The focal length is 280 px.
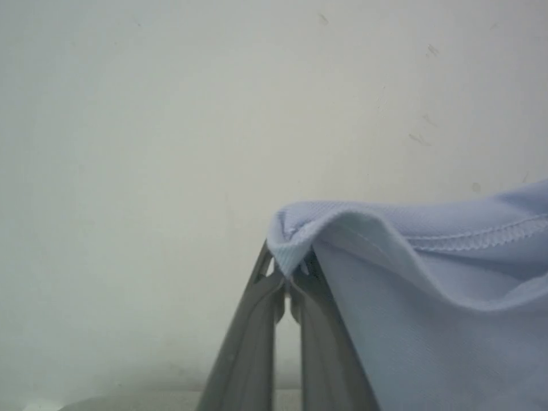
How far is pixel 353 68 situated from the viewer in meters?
0.315

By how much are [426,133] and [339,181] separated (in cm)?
11.8

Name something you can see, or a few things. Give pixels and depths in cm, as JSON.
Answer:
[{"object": "pale wall", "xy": [104, 142], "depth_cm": 39.0}]

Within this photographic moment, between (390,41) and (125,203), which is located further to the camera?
(125,203)

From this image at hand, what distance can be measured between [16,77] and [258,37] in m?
0.326

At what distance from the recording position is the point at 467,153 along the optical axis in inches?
12.51

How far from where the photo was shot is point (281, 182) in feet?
1.219

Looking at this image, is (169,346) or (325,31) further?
(169,346)

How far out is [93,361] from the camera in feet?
1.852

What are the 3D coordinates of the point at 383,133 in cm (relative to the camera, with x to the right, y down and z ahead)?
(13.2, -8.6, 32.9)

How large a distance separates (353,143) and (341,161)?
0.088 ft

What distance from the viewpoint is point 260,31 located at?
31.9 centimetres

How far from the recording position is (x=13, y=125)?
0.399m

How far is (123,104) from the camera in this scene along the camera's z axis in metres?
0.369

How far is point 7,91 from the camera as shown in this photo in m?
0.381

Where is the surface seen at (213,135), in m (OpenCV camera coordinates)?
(-0.076, -0.088, 0.361)

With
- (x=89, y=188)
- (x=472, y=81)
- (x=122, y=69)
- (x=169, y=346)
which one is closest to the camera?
(x=472, y=81)

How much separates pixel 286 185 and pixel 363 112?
0.132 meters
